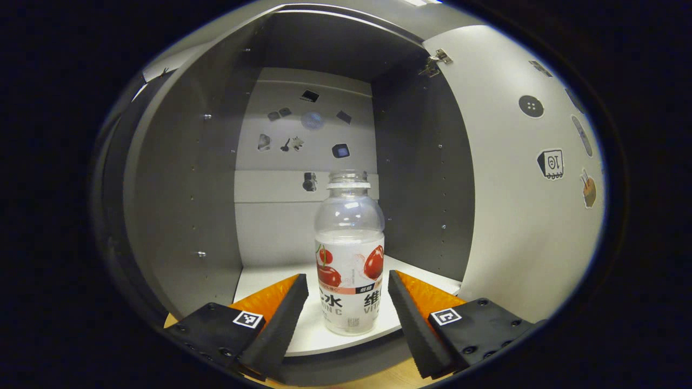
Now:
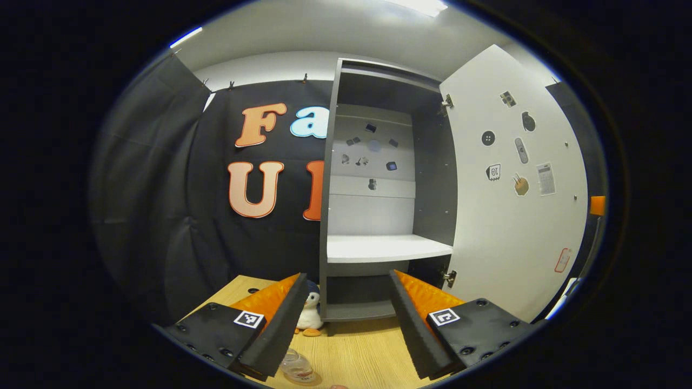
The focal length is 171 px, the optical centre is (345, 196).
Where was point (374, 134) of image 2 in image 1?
[314, 104]
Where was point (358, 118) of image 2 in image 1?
[290, 83]
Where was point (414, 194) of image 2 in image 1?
[378, 193]
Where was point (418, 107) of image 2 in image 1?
[382, 73]
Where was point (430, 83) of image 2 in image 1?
[409, 37]
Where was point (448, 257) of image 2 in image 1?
hidden
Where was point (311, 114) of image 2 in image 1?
hidden
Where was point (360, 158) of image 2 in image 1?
[289, 139]
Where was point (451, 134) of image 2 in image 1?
[448, 97]
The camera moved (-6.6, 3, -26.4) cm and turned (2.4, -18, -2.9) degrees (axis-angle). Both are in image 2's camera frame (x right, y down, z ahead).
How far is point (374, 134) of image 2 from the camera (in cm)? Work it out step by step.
Same point in image 1: (314, 104)
Lens distortion: too large to triangulate
Estimated depth: about 67.0 cm
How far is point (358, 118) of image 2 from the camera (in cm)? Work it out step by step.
Same point in image 1: (290, 83)
Lens distortion: too large to triangulate
Estimated depth: about 67.0 cm
